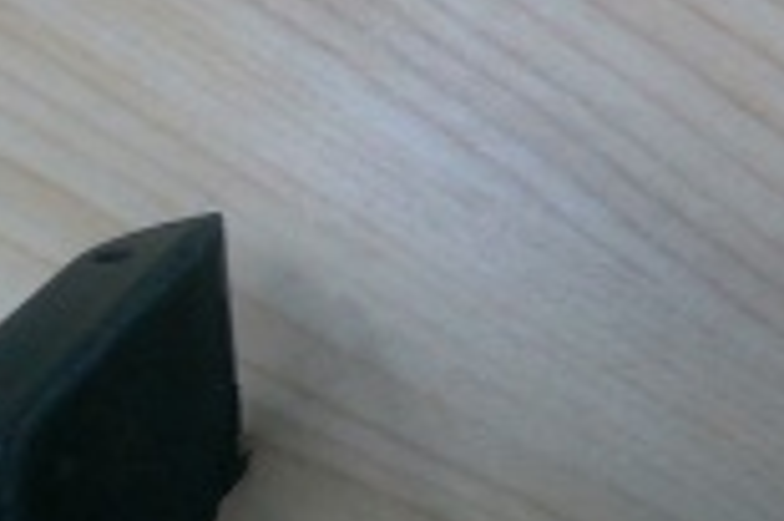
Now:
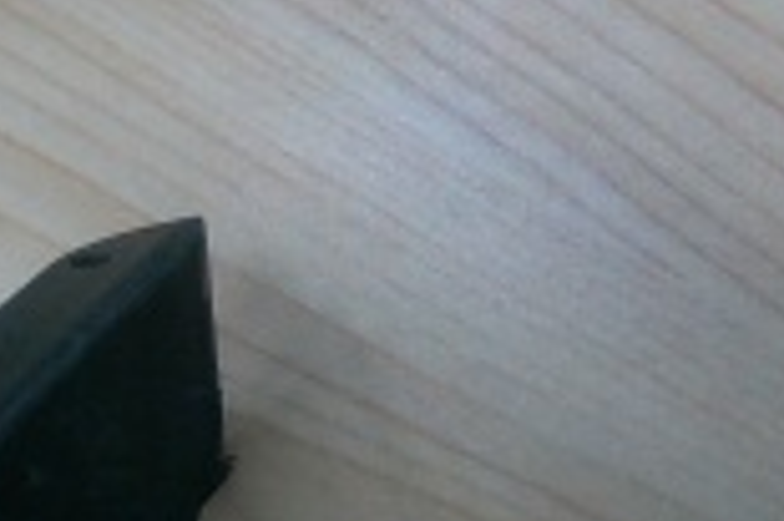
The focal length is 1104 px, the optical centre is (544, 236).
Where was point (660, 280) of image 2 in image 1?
[635, 286]
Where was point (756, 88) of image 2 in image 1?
[731, 94]
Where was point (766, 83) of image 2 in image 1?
[741, 89]
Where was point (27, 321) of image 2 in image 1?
on the gripper
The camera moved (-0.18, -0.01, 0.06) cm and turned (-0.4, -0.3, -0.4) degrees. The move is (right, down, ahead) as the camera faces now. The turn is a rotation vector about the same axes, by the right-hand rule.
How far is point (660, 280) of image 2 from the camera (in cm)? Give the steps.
Same point in image 1: (635, 286)
Lens distortion: small
With the camera's turn undone = (635, 286) rotated by (0.4, 0.3, 0.4) degrees = (640, 279)
Parallax in x = 640 - 660 = -20 px
Pixels from centre = 640 - 544 = 96 px
Depth = (focal length * move right - pixels from centre * move ahead) / parallax = (1104 * (-0.18) - 96 * 0.06) / (-20) = (-198.72 - 5.76) / (-20) = -204.48 / (-20) = 10.2 cm
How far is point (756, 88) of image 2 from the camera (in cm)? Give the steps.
Same point in image 1: (731, 94)
Lens distortion: small
With the camera's turn undone = (731, 94) rotated by (0.4, 0.3, 0.4) degrees = (738, 87)
Parallax in x = 738 - 756 = -18 px
Pixels from centre = 738 - 544 = 194 px
Depth = (focal length * move right - pixels from centre * move ahead) / parallax = (1104 * (-0.18) - 194 * 0.06) / (-18) = (-198.72 - 11.64) / (-18) = -210.36 / (-18) = 11.7 cm
